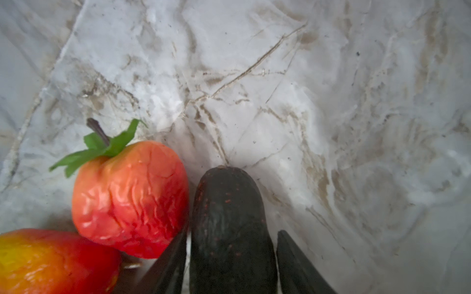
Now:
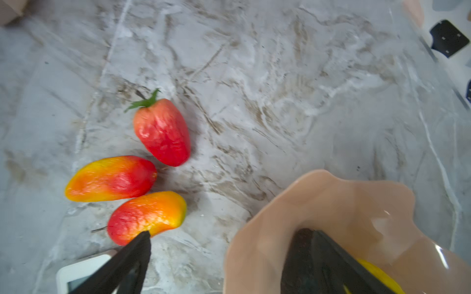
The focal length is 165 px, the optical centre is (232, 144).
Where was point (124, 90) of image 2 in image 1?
[93, 92]
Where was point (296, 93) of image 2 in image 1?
[400, 157]
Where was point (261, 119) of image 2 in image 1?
[326, 193]
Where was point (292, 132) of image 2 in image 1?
[376, 228]
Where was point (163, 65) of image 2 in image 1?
[169, 57]
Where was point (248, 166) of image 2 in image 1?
hidden
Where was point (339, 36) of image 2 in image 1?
out of view
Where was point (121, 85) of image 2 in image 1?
[90, 83]
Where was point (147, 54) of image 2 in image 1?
[144, 32]
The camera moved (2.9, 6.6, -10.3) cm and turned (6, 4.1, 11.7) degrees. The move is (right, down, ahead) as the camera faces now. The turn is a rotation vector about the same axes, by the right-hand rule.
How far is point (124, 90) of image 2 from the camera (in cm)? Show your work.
Same point in image 1: (93, 92)
Lens distortion: small
Without the rotation = (93, 92) rotated by (-6, -4.1, -11.7) degrees = (68, 139)
Parallax in x = 68 − 124 = -56 px
Pixels from centre = 68 − 232 = -164 px
Depth = (focal length × move right − pixels from centre × move ahead) / parallax = (165 × 2.9 − (-164) × (-10.3)) / (-56) = (478.5 − 1689.2) / (-56) = -1210.7 / (-56) = 21.6 cm
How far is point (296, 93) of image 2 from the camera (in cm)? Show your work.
Same point in image 1: (400, 157)
Lens distortion: small
Without the rotation = (400, 157) rotated by (-6, -4.1, -11.7) degrees = (379, 142)
Parallax in x = 379 − 296 = 83 px
Pixels from centre = 379 − 232 = 147 px
Depth = (focal length × move right − pixels from centre × move ahead) / parallax = (165 × 2.9 − 147 × (-10.3)) / 83 = (478.5 − (-1514.1)) / 83 = 1992.6 / 83 = 24.0 cm
